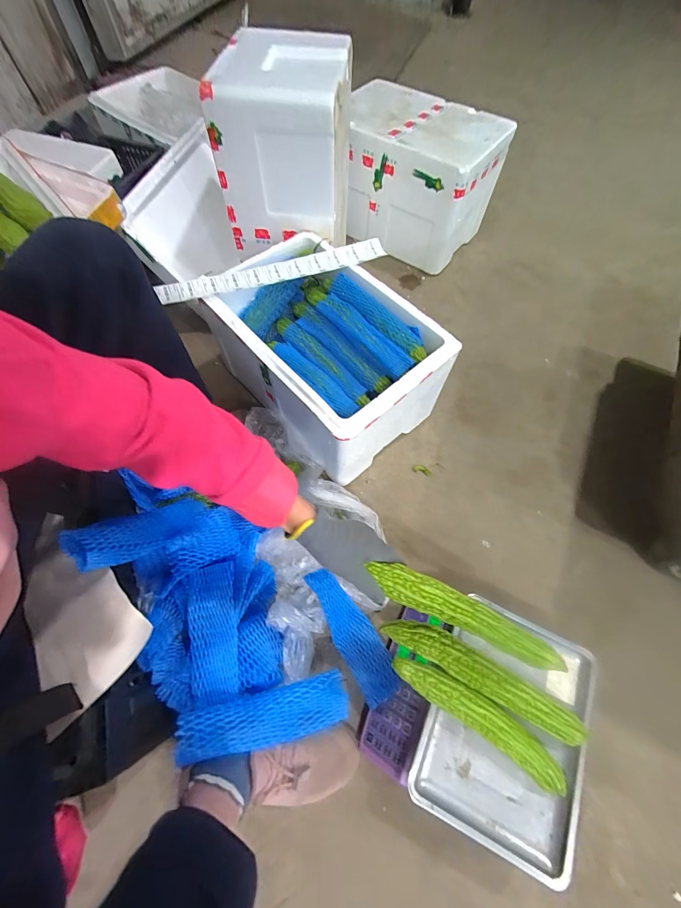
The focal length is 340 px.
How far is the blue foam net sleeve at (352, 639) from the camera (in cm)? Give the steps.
Opposite edges: (317, 569), (389, 699)
Physical size ≈ 24.7 cm
Apparent size = √((389 - 317)² + (699 - 569)²) = 149 px
Depth = focal length × physical size / apparent size = 340 × 24.7 / 149 = 56.4 cm
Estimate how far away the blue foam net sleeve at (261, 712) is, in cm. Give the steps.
Opposite edges: (176, 744), (347, 696)
Physical size ≈ 25.7 cm
Apparent size = √((347 - 176)² + (744 - 696)²) = 178 px
Depth = focal length × physical size / apparent size = 340 × 25.7 / 178 = 49.1 cm
